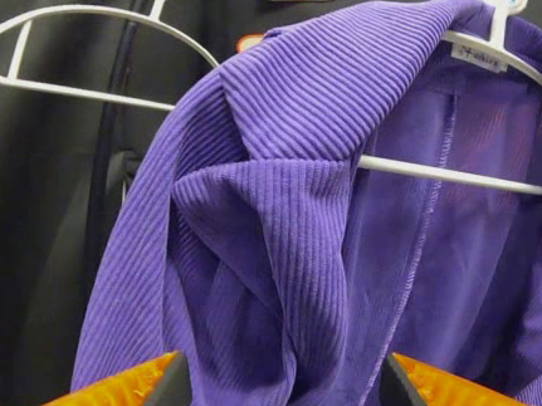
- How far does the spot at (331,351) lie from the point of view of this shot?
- 7.2 inches
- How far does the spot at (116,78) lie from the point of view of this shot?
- 14.8 inches
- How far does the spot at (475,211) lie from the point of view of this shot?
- 10.7 inches
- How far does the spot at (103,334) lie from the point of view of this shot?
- 6.9 inches
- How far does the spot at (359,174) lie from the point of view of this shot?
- 9.0 inches
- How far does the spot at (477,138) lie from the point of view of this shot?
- 9.9 inches
